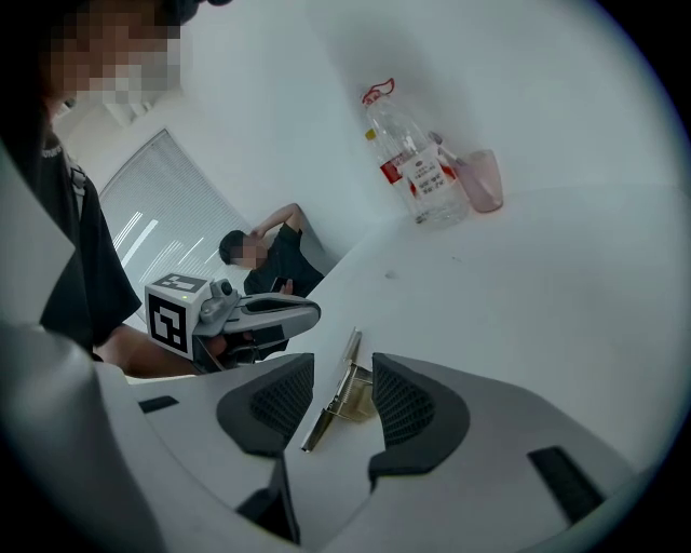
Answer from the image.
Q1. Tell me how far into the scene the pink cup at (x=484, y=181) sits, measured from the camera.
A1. 207mm

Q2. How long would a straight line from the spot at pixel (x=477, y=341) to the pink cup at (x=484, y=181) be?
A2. 266mm

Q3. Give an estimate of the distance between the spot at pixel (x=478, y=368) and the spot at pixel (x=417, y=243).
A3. 265mm

